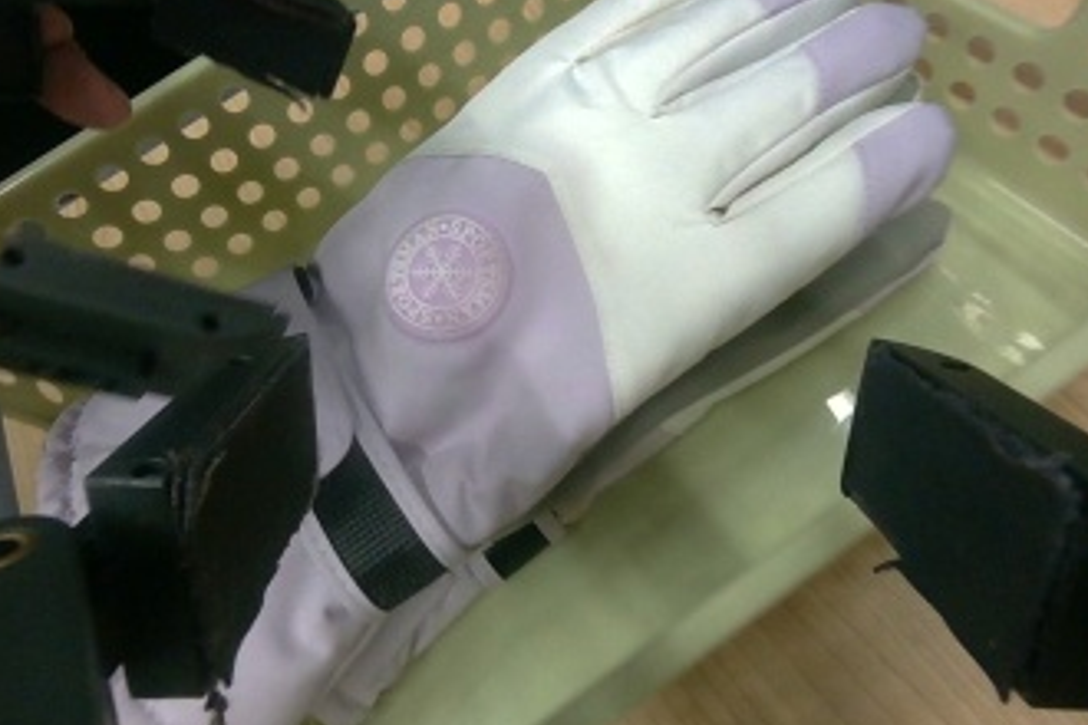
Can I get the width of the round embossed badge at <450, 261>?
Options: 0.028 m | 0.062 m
0.028 m
